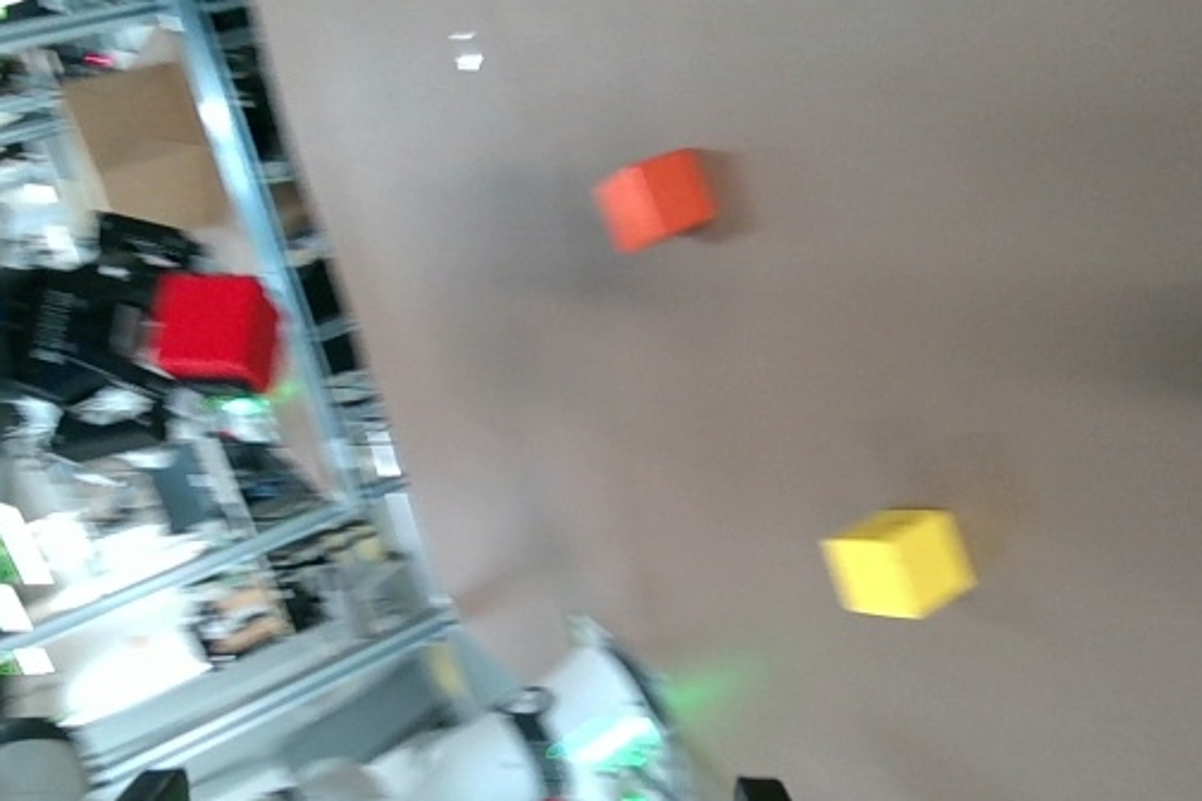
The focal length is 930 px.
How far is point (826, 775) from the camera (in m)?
0.767
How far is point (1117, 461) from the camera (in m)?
0.427
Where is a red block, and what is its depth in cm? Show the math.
Location: (659, 199)
Edge pixels: (604, 219), (704, 181)
Size in pixels = √((704 − 604)² + (219 − 181)²) = 107 px
True size ≈ 7.2 cm
Depth = focal length × true size / size in pixels = 930 × 7.2 / 107 = 62.6 cm
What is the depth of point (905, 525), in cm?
53.6
